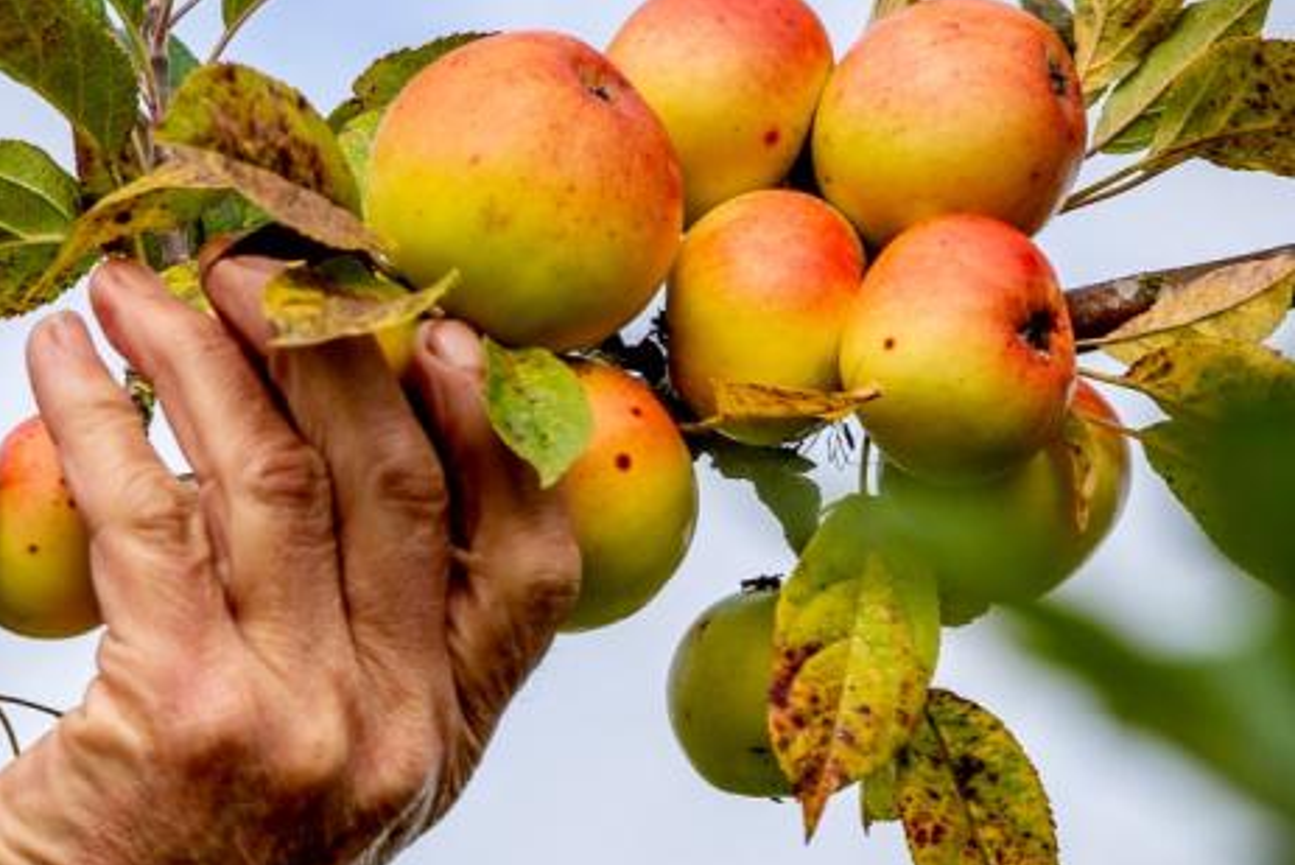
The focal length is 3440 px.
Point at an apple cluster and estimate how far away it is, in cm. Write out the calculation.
Position in the image: (773, 286)
Opposite edges: (465, 46), (1097, 538)
Apparent size = sqrt((1097 - 465)**2 + (538 - 46)**2) = 801 px
Actual size ~ 15.5 cm
Depth = focal length * actual size / apparent size = 3440 * 15.5 / 801 = 66.6 cm
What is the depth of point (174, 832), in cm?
66.9
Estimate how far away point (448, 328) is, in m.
0.641
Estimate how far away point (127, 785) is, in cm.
66.8
